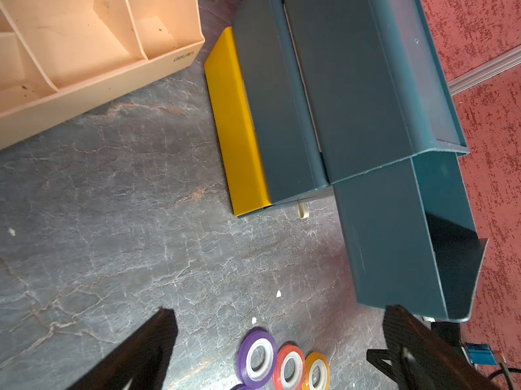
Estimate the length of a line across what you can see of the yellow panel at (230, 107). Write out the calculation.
Physical span ≈ 19.3 cm
Edges: (216, 44), (253, 211)
Span in pixels = √((253 - 216)² + (211 - 44)²) = 171 px
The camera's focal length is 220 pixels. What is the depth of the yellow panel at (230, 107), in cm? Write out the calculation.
Depth = focal length · physical span / span in pixels = 220 · 19.3 / 171 = 24.8 cm
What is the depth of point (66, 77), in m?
0.180
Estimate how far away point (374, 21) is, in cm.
14.0
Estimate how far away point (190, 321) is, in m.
0.226
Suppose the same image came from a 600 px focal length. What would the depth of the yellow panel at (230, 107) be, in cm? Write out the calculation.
Depth = focal length · physical span / span in pixels = 600 · 19.3 / 171 = 67.7 cm
